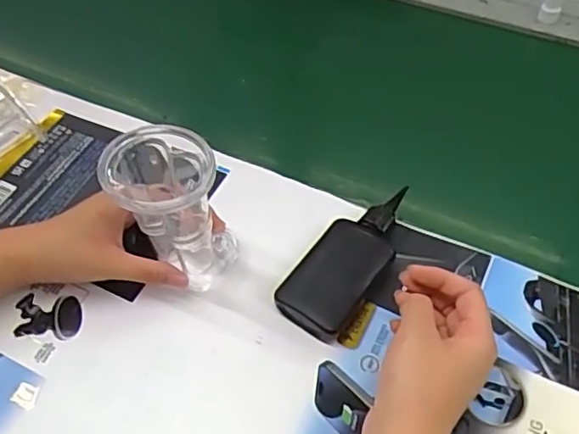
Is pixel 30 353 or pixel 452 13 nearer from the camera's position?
pixel 30 353

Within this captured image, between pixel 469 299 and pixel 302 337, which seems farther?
pixel 302 337

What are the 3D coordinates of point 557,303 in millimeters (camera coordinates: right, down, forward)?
(197, 63, 441)

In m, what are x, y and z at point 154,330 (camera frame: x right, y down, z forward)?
(-0.100, 0.084, 0.445)

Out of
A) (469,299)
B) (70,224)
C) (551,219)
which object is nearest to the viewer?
(469,299)

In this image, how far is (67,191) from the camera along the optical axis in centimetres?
52.6

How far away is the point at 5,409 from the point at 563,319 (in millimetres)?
398

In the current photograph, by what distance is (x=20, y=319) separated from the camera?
45.2 cm

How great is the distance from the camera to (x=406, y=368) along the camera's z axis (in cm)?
33.1

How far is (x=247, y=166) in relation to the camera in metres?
0.535

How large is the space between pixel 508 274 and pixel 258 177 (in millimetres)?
224

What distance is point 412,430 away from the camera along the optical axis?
32.0 centimetres

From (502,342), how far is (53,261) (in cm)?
32.5

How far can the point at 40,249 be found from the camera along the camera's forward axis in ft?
1.395

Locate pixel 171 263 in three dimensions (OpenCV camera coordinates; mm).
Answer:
(-88, 35, 448)

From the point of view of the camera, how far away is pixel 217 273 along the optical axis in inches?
18.62

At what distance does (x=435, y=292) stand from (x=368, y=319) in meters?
0.065

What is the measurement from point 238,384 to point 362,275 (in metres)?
0.119

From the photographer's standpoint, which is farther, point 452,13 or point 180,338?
point 452,13

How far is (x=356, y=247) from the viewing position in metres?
0.458

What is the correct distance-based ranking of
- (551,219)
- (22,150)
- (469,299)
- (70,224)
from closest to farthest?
(469,299) → (70,224) → (22,150) → (551,219)

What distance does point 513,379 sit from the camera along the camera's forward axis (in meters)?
0.412

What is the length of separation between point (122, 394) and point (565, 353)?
312 mm
